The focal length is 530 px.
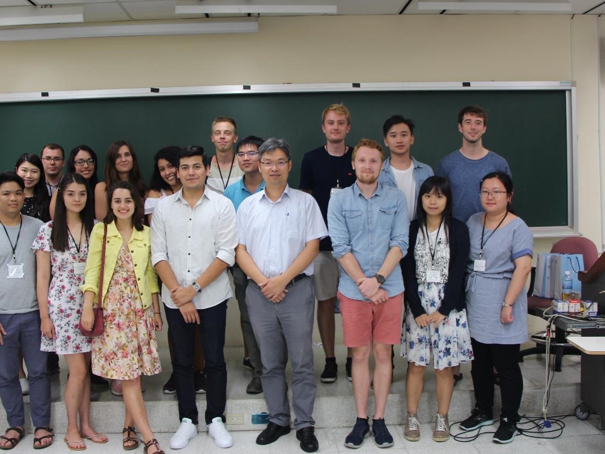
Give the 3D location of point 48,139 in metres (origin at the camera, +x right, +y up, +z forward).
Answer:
(-2.12, 0.73, 4.30)

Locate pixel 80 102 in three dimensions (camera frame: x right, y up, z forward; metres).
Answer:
(-1.84, 1.03, 4.27)

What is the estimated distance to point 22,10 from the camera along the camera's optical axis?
3.96 m

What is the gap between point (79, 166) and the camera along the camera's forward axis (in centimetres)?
356

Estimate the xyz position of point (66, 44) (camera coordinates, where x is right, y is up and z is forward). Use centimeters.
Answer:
(-197, 153, 429)

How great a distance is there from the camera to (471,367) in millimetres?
3539

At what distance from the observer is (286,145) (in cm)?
288

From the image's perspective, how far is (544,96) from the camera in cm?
445

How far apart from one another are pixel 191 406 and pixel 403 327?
4.37ft

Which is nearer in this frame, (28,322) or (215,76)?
(28,322)

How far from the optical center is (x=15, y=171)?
3.59m

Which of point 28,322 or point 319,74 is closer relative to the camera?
point 28,322

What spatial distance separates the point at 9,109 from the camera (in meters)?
4.30

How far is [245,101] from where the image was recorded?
4294 mm

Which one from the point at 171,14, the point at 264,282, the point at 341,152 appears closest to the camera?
the point at 264,282

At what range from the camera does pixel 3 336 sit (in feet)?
9.73

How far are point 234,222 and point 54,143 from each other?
1890mm

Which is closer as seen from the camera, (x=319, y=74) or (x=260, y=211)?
(x=260, y=211)

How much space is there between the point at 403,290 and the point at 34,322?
2.12 m

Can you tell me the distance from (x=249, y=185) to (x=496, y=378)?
6.74 ft

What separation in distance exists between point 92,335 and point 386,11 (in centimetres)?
333

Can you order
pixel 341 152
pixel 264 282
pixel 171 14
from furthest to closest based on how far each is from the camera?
pixel 171 14
pixel 341 152
pixel 264 282

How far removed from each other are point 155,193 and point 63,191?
0.73 m
